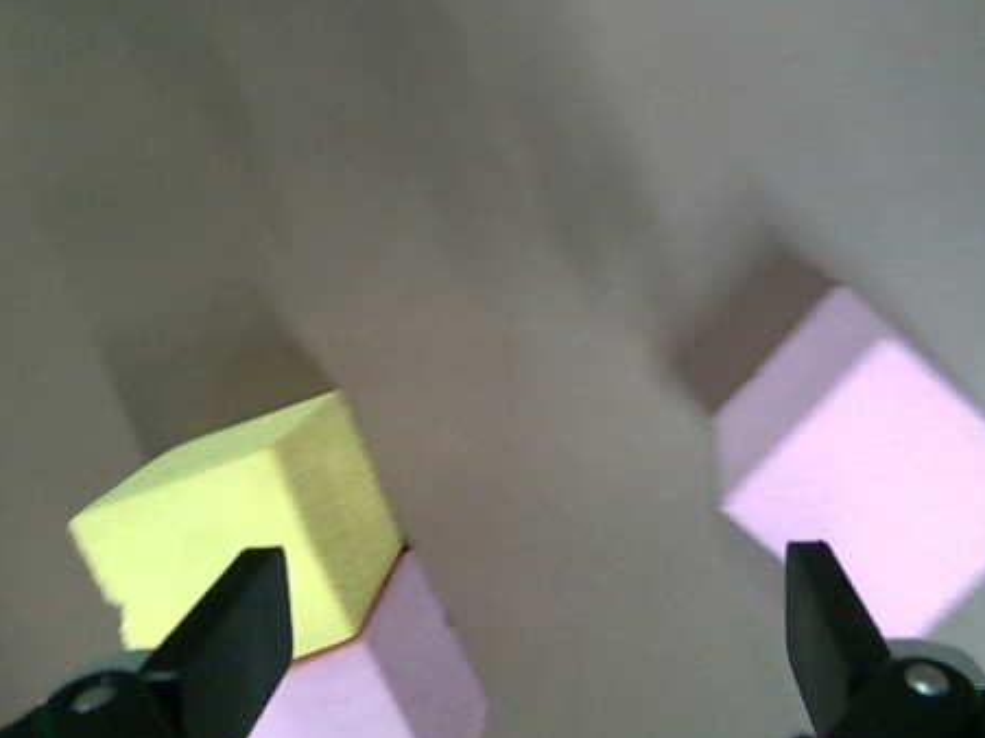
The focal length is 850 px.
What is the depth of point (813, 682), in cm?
12.9
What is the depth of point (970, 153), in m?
0.253
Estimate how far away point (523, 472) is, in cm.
28.0
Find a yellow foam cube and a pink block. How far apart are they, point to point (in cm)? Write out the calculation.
Yellow foam cube: at (287, 481), depth ≈ 22.7 cm
Pink block: at (848, 448), depth ≈ 20.5 cm
Difference across the image ≈ 14.5 cm
Depth difference = 22.7 - 20.5 = 2.2 cm
Total distance = √(difference across the image² + depth difference²) = √(14.5² + 2.2²) = 14.7 cm
